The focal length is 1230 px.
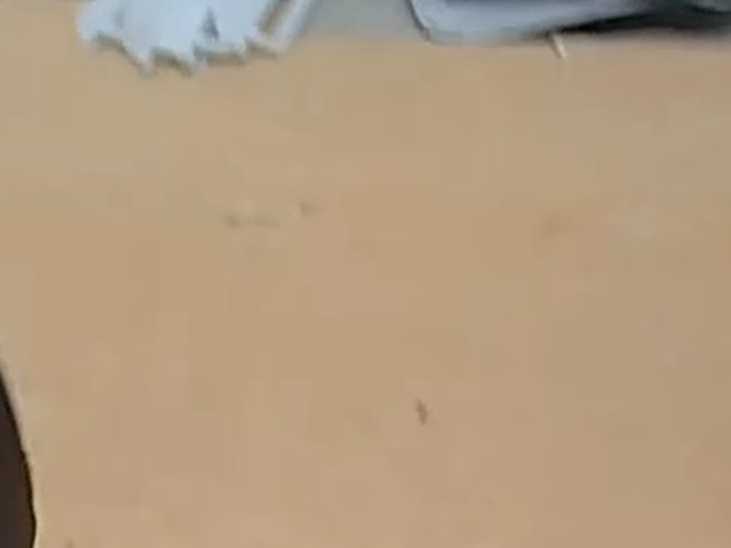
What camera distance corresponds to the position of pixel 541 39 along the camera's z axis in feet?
2.316

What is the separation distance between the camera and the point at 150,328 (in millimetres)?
551

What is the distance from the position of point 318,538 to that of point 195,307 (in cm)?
13.8

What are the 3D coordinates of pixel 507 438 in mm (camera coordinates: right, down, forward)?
(59, 68, 502)

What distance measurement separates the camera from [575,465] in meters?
0.492

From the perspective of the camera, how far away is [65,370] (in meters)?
0.532

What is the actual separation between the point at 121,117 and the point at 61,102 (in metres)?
0.036

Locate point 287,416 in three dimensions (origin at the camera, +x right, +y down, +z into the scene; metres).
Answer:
(-0.033, 0.061, 0.517)

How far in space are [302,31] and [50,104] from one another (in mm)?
145

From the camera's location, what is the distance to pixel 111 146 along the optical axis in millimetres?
644

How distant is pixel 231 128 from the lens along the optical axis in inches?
25.83

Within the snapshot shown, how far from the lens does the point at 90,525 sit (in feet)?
1.557

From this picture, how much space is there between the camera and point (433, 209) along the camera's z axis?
1.997ft

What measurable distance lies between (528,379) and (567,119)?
197 mm

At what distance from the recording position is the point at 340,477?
0.495 metres

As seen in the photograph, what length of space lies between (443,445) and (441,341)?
54mm

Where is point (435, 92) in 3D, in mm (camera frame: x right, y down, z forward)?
(38, -98, 686)
